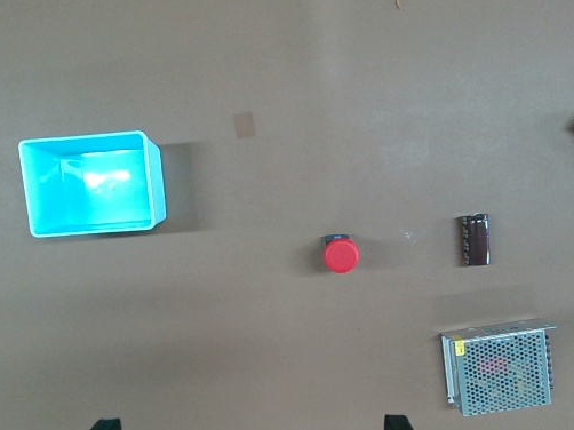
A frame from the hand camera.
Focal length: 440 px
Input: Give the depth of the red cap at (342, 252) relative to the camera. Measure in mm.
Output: It's roughly 488 millimetres from the lens.
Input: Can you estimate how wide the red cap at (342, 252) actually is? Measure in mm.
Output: Around 36 millimetres across.
